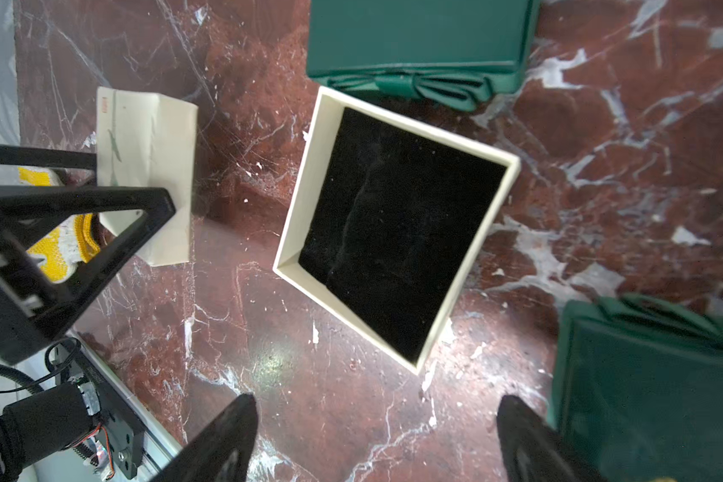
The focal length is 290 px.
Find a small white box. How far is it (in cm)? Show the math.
Location: (331, 101)
Edge pixels: (349, 325), (422, 122)
Apparent size = √((422 - 349)² + (325 - 122)²) = 216 px
Real size ≈ 8.5 cm
Depth = focal length · real size / apparent size = 290 · 8.5 / 216 = 11.4 cm
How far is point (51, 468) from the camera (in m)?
0.47
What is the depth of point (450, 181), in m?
0.11
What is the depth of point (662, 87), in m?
0.10
